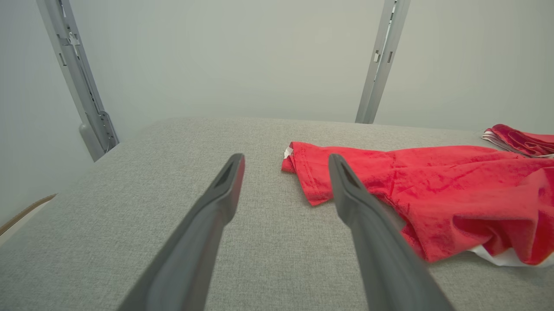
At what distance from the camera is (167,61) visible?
69.0cm

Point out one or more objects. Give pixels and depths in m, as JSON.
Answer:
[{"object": "garment", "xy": [433, 190], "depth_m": 0.236}]

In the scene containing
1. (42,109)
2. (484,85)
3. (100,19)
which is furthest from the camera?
(484,85)

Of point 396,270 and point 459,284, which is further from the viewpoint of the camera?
point 459,284

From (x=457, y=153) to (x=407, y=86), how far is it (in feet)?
1.77

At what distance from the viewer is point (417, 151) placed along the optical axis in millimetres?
315

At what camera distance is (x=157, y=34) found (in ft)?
2.13

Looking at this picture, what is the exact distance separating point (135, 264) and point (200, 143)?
0.21 meters

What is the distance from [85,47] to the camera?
2.173 ft

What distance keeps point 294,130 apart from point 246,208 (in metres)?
0.23

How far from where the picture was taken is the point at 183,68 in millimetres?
703

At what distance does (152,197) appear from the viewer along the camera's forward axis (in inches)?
10.19

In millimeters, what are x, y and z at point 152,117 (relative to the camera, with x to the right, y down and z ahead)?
(-473, -120, 794)

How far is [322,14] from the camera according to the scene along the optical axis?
0.62m

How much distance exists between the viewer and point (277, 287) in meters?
0.18

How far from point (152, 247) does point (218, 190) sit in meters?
0.18

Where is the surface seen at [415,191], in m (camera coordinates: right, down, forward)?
(0.160, 0.050, 0.238)

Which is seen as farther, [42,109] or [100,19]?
[100,19]
